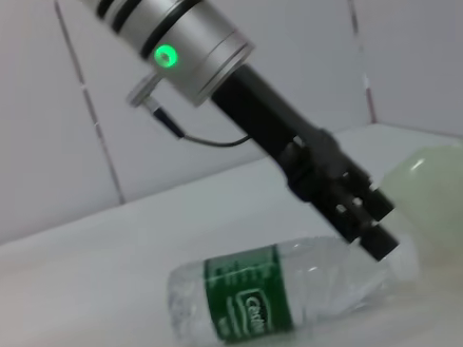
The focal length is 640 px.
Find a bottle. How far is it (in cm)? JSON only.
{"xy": [283, 287], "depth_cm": 43.2}
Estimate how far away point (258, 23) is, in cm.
89.7
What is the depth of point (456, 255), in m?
0.499
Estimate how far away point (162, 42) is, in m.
0.379
